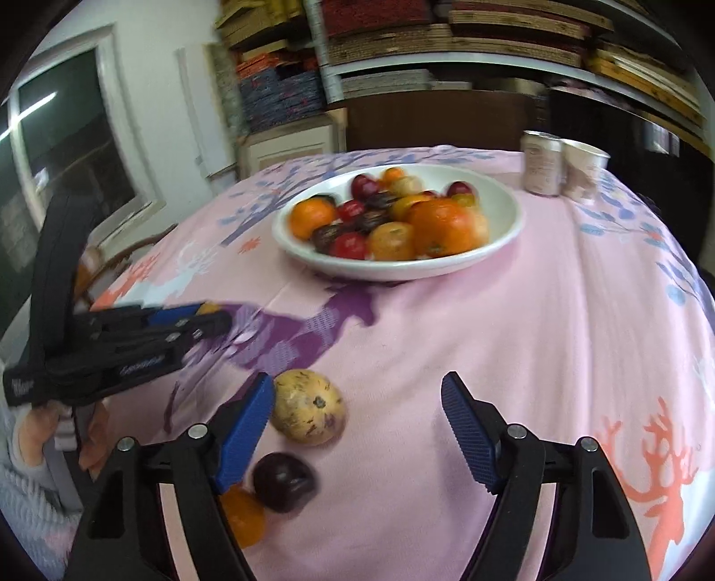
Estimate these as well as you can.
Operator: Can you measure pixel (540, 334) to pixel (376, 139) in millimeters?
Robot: 1152 mm
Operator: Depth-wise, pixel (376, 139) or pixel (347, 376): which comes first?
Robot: Pixel (347, 376)
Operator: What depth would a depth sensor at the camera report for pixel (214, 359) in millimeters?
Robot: 194 mm
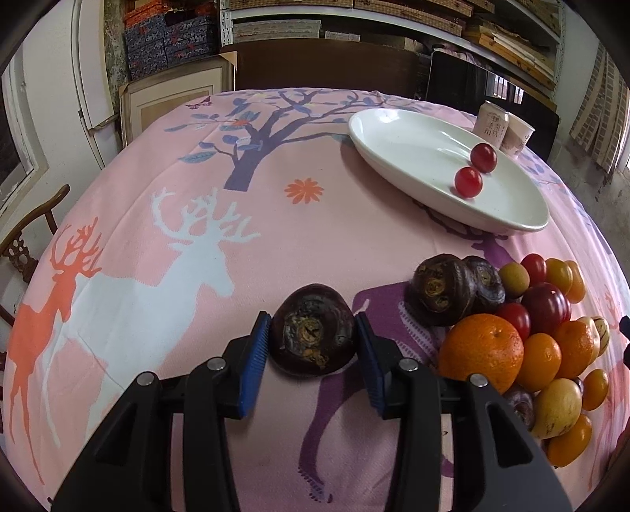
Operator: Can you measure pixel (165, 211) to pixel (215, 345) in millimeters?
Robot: 125 mm
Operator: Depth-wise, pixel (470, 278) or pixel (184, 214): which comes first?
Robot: Pixel (470, 278)
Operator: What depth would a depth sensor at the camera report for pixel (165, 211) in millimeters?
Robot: 173 mm
